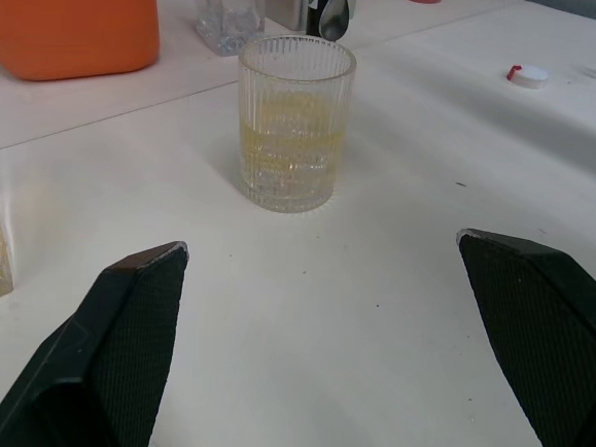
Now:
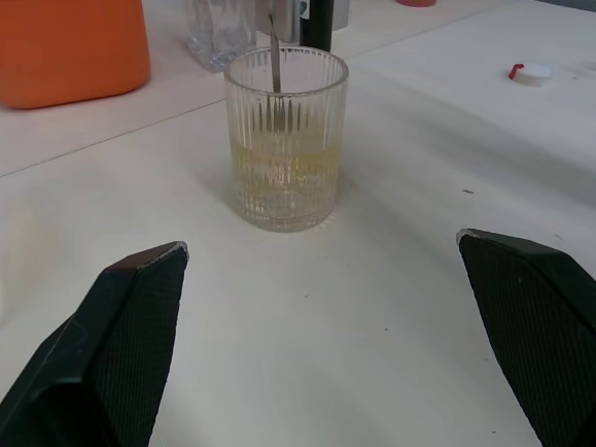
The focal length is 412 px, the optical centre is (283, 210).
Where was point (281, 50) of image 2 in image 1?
[292, 39]
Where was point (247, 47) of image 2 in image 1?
[255, 33]
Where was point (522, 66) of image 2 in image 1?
[520, 68]
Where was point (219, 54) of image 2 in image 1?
[227, 37]
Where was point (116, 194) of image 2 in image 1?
[126, 168]
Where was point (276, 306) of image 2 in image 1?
[276, 280]
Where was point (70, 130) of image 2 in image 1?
[80, 104]
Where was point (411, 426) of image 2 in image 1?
[395, 391]
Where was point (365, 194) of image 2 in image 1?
[364, 181]
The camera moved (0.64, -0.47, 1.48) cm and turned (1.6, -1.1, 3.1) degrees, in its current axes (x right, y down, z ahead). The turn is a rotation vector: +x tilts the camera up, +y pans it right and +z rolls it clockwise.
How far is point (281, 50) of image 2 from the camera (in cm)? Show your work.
Match in image 1: (292, 39)
Lens distortion: small
Corrected for the turn = (292, 39) rotated by (-1.6, 1.1, -3.1) degrees = (291, 52)
Shift in x = 291 − 281 = 10 px
Pixels from centre = 291 − 283 = 8 px
Depth = (focal length × move right − pixels from centre × move ahead) / shift = (412 × 0.64 − 8 × 1.48) / 10 = (263.68 − 11.84) / 10 = 251.84 / 10 = 25.2 cm
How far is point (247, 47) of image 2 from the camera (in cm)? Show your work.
Match in image 1: (255, 33)
Lens distortion: small
Corrected for the turn = (255, 33) rotated by (-1.6, 1.1, -3.1) degrees = (254, 48)
Shift in x = 254 − 247 = 7 px, too small to triangulate
Depth ≈ 43.9 cm
